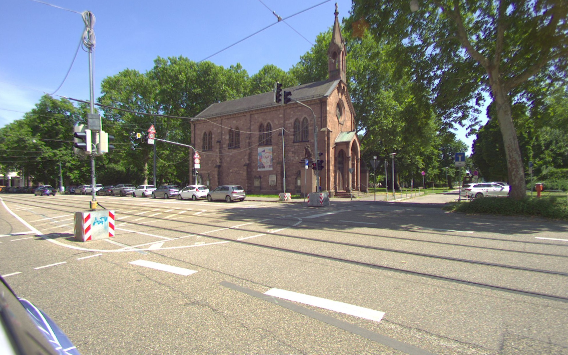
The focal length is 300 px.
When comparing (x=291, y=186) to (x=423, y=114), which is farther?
(x=291, y=186)

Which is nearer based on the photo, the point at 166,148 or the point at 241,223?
the point at 241,223

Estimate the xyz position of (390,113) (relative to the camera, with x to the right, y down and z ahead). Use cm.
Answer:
(1429, -788, 3800)

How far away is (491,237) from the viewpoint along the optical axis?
7.73 m

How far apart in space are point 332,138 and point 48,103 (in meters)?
60.0

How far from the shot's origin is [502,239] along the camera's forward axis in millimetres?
7505

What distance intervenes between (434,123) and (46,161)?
73528mm

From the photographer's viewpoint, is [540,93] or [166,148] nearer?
[540,93]

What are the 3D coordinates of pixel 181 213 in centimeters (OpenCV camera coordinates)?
(-525, 191, 1581)

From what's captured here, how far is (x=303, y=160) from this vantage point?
88.4 feet

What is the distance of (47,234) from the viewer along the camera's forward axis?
9.02 metres

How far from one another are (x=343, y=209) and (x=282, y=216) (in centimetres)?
662

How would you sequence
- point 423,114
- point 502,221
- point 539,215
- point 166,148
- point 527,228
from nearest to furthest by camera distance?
point 527,228 < point 502,221 < point 539,215 < point 423,114 < point 166,148

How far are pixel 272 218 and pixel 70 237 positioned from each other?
7237mm

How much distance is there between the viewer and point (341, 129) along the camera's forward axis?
3262cm

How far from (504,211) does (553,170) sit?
4550 centimetres

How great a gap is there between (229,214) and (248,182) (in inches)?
738

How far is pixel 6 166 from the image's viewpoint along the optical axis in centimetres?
6853

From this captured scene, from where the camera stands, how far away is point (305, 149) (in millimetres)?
27151

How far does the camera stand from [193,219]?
41.9 feet

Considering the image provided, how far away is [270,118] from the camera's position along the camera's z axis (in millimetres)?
32475

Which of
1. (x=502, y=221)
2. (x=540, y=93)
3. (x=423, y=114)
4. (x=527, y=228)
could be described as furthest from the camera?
(x=423, y=114)

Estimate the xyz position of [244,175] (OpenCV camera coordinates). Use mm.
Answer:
(-3950, -89, 33433)
